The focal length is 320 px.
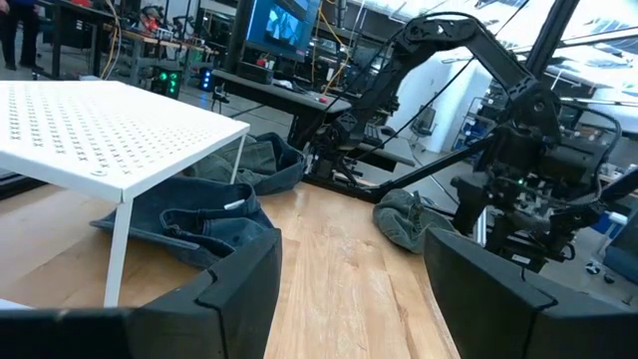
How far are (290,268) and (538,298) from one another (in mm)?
396

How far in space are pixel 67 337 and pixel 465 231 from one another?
0.78m

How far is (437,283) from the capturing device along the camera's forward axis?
3.76 inches

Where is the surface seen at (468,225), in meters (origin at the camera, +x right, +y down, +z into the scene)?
(0.326, 0.096, 0.715)

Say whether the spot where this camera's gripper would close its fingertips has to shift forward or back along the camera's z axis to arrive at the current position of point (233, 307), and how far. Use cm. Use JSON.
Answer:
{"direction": "back", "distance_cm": 4.4}

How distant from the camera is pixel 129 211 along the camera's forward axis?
23.5cm

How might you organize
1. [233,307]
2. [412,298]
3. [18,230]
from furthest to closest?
[412,298]
[18,230]
[233,307]

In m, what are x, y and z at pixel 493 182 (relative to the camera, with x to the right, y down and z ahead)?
(0.295, 0.000, 0.549)

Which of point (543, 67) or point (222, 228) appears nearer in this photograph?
point (222, 228)

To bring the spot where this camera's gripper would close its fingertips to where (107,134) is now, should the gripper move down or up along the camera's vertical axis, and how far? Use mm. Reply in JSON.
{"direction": "up", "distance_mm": 64}

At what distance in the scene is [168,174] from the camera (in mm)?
272

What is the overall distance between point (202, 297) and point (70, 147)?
0.856 ft

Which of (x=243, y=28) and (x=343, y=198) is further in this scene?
(x=243, y=28)

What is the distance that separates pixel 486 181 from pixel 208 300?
57.7 cm

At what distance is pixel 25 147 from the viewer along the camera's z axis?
229mm

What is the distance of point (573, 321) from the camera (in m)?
0.05

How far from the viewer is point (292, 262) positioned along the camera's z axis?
0.45 meters

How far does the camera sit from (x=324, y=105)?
3.826 feet

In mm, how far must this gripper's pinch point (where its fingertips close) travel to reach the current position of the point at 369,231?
526

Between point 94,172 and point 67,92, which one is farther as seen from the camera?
point 67,92

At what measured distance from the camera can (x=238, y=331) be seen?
0.226 feet

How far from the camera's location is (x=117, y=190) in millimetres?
218

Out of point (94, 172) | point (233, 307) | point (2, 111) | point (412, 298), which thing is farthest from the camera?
point (412, 298)

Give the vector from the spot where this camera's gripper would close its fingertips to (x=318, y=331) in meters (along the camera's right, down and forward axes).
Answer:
(-0.013, 0.141, 0.237)

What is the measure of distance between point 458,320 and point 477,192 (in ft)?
1.72

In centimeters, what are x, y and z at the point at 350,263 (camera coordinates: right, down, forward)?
(4.4, 12.4, 49.5)

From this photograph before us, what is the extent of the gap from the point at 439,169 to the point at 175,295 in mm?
799
